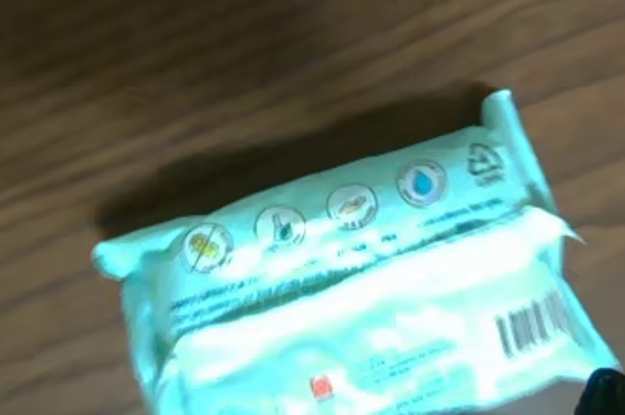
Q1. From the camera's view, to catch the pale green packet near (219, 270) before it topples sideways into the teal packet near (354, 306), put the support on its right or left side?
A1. right

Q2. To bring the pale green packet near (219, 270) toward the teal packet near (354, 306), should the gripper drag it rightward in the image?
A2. yes

